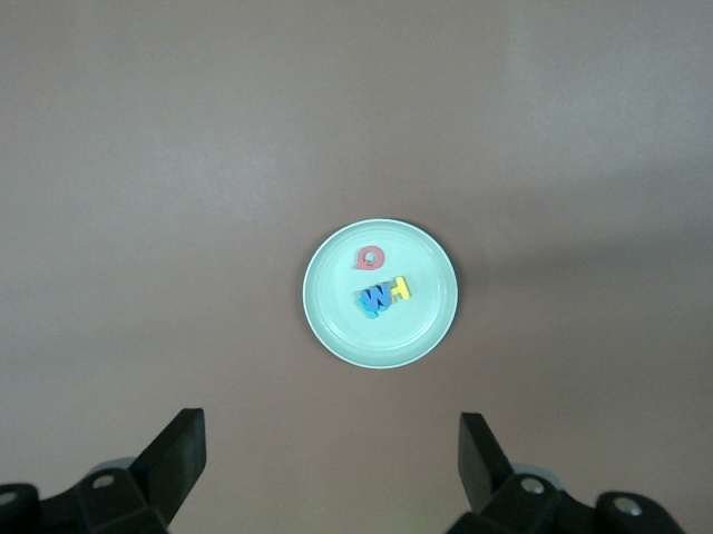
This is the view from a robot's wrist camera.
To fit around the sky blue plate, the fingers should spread 198 mm.
